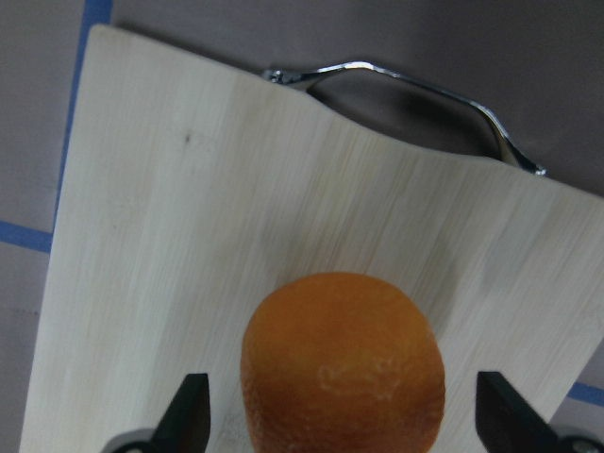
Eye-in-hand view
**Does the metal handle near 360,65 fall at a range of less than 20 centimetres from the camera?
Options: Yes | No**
Yes

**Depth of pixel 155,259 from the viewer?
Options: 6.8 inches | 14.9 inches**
6.8 inches

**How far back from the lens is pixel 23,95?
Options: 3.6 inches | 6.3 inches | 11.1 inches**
6.3 inches

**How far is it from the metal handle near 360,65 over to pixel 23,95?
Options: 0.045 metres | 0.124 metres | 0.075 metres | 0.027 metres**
0.124 metres

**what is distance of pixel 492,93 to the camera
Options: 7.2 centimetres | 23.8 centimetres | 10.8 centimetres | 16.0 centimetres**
16.0 centimetres

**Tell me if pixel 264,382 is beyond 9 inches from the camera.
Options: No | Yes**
No

